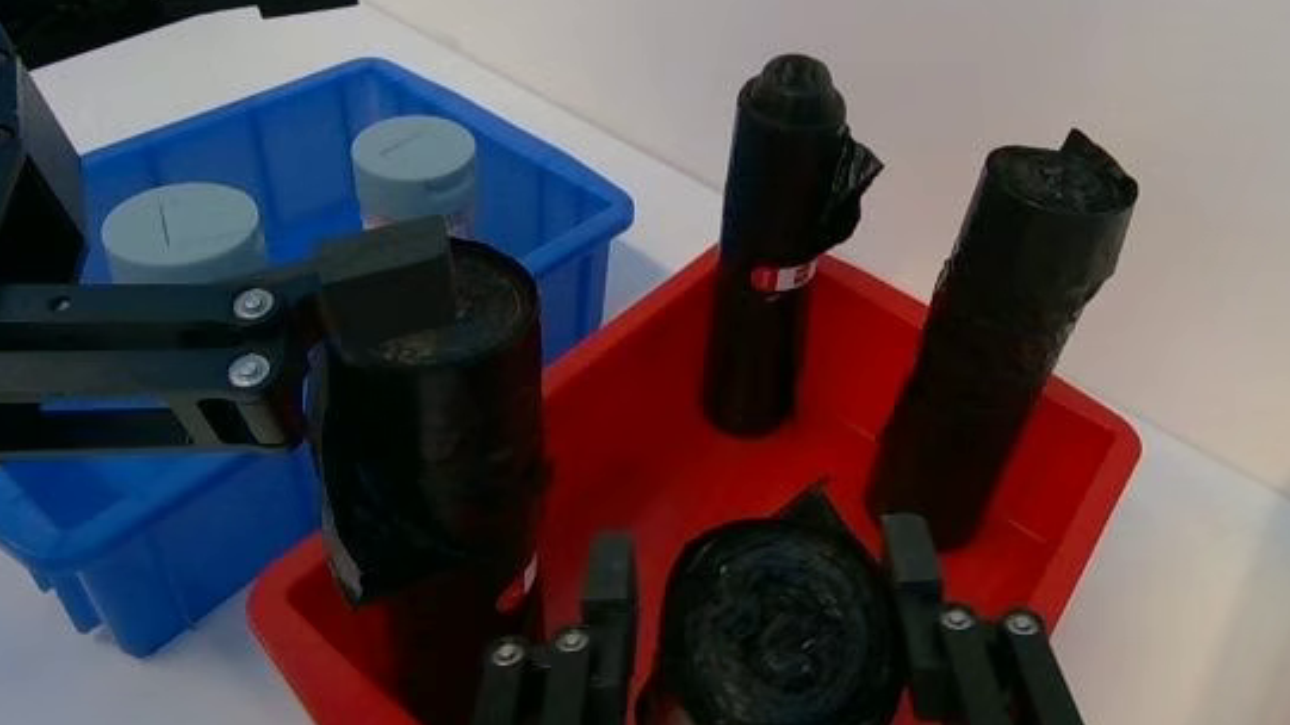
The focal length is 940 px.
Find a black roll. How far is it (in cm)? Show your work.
Pixel: (1045, 222)
Edge pixels: (930, 308), (1056, 358)
Apparent span = sqrt((1056 - 930)^2 + (358 - 308)^2) = 136 px
True span: about 4.3 cm
Depth = focal length * true span / apparent span = 940 * 4.3 / 136 = 29.7 cm
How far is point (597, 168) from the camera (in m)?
0.544
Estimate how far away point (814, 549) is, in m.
0.148
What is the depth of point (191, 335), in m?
0.119
